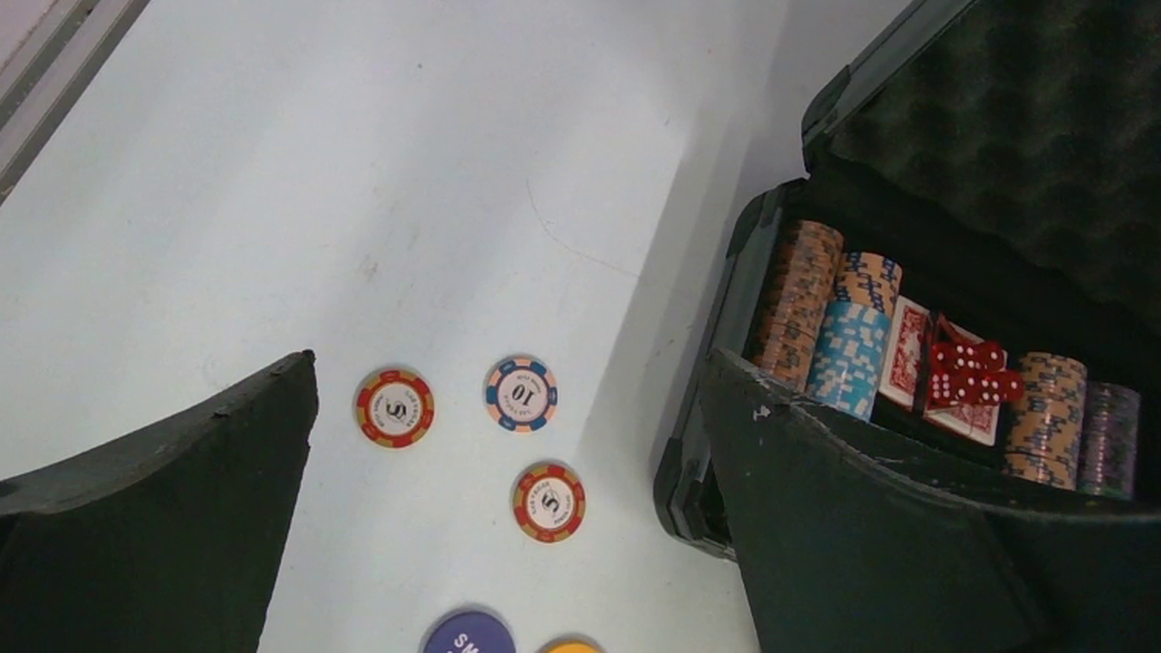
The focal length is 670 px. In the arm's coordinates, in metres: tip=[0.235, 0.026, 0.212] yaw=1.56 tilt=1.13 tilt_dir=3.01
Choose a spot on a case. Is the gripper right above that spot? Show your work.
Case: pixel (982, 131)
Going straight down, the gripper lands at: (411, 415)
Error right in the image ≈ 0.288 m
Error up in the image ≈ 0.145 m
Image right, in the arm's axes = (cos(yaw), sin(yaw)) = (cos(1.56), sin(1.56)) = (0.011, 1.000)
Image up, in the arm's axes = (-sin(yaw), cos(yaw)) = (-1.000, 0.011)
Move = error right × image right + error up × image up = 0.288 × (0.011, 1.000) + 0.145 × (-1.000, 0.011) = (-0.142, 0.290) m
Goal = tip + move = (0.235, 0.026) + (-0.142, 0.290) = (0.093, 0.316) m
Length of the move = √((-0.142)² + 0.290²) = 0.323 m
Lined up (within 0.02 m)? 0.323 ≥ 0.02, so no
